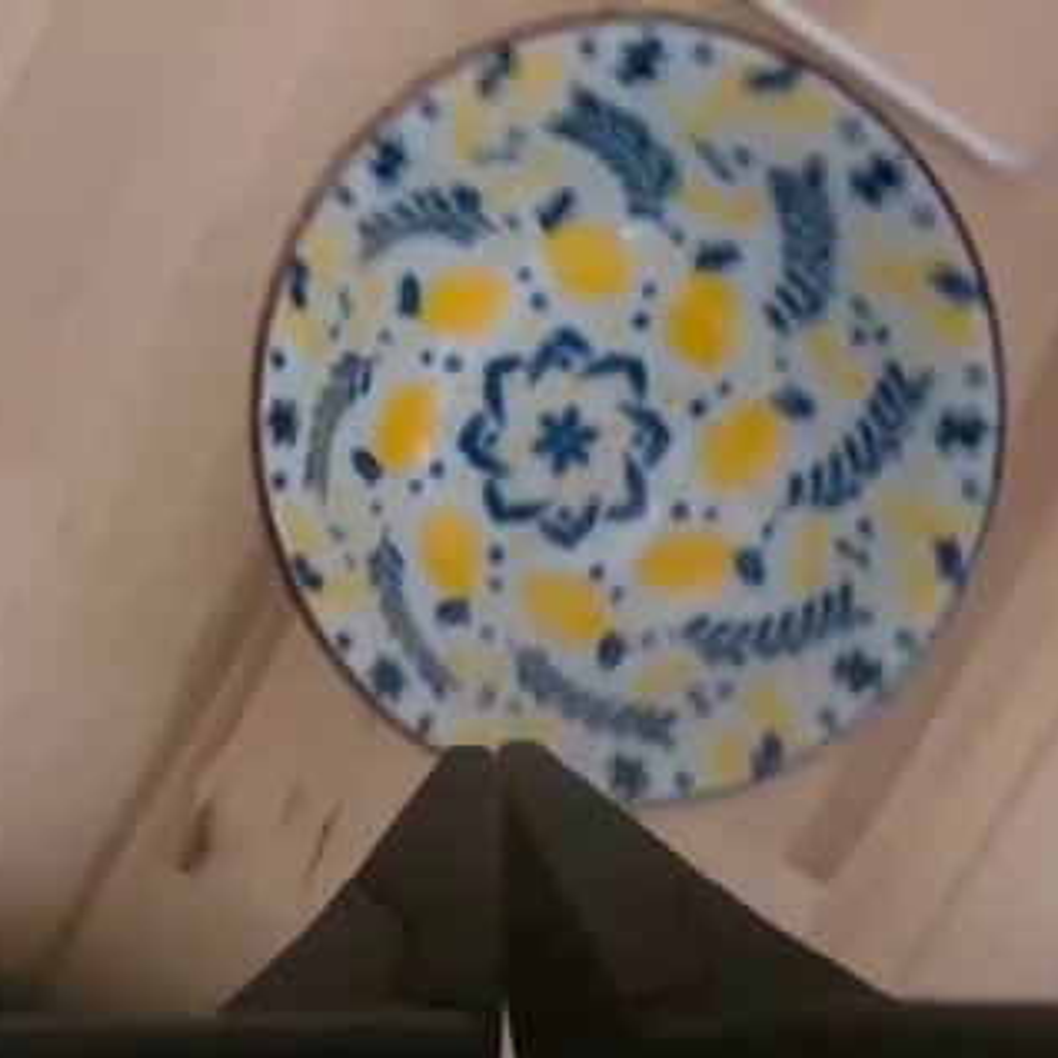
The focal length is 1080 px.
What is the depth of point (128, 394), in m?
0.21
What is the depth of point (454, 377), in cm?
20.6
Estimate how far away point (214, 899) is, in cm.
22.2
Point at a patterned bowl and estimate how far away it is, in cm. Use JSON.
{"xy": [627, 400], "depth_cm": 21.2}
